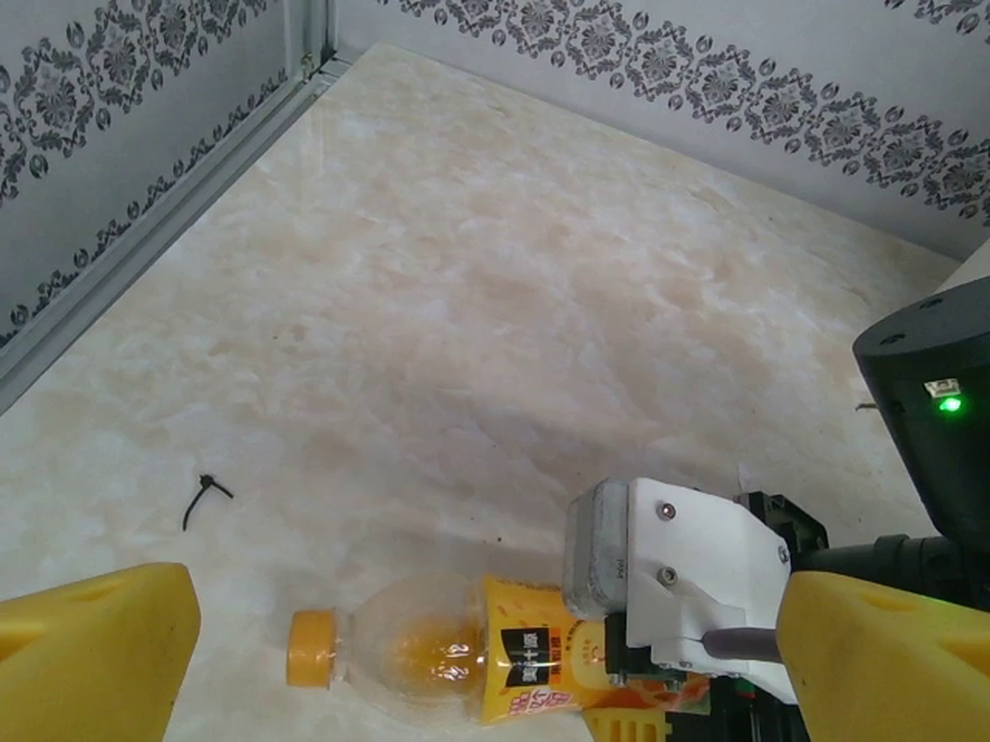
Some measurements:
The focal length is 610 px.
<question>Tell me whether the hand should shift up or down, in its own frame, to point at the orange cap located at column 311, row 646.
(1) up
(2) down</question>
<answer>2</answer>
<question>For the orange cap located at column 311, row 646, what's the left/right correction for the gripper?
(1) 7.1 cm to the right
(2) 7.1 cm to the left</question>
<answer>2</answer>
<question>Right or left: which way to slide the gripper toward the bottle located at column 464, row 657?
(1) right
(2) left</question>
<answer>2</answer>
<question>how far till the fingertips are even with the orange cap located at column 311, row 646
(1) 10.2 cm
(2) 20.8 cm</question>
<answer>1</answer>
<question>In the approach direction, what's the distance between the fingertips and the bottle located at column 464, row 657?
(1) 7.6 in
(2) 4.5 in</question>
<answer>2</answer>
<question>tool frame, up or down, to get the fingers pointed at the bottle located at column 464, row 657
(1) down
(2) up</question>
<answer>1</answer>
